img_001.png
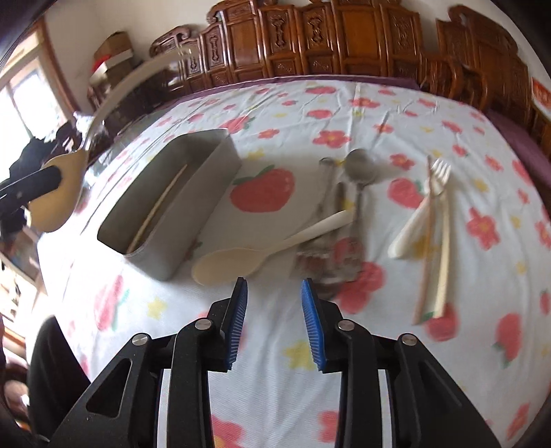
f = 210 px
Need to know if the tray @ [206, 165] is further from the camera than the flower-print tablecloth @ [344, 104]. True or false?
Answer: False.
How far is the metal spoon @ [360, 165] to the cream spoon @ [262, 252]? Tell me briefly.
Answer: Estimated: 15.0 centimetres.
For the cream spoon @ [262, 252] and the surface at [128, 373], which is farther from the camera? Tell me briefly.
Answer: It's the cream spoon @ [262, 252].
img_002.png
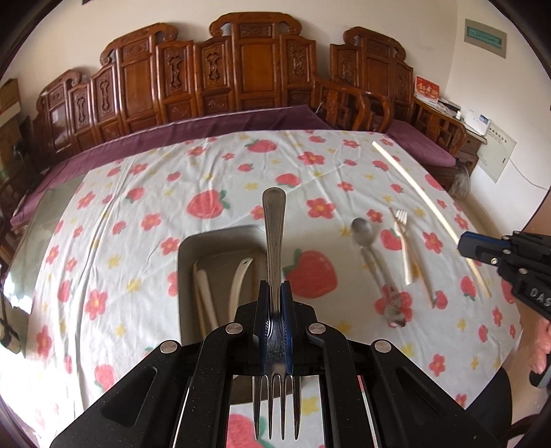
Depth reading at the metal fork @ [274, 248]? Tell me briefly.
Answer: Close to 14.0 centimetres.
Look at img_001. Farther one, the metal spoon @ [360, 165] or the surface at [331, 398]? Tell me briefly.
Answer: the metal spoon @ [360, 165]
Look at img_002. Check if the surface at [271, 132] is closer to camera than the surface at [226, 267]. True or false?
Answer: False.
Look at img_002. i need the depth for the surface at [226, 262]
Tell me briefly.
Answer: About 30.0 centimetres.
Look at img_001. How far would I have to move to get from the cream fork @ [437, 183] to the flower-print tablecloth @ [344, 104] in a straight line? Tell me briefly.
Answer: Around 27.1 centimetres, point to point.
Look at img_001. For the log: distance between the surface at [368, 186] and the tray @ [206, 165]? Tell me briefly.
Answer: Best guess: 18.2 centimetres.
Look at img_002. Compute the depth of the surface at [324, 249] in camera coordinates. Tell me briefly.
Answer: Maybe 32.4 centimetres.
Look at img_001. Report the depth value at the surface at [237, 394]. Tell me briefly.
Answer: Maybe 12.5 centimetres.
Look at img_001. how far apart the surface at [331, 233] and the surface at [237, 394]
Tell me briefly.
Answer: roughly 16.2 centimetres
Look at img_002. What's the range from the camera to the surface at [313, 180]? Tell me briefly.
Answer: 43.5 centimetres.
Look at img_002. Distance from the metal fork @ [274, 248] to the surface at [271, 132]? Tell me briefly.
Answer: Best guess: 54.9 centimetres.
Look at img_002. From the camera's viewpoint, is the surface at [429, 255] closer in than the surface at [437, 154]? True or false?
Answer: True.
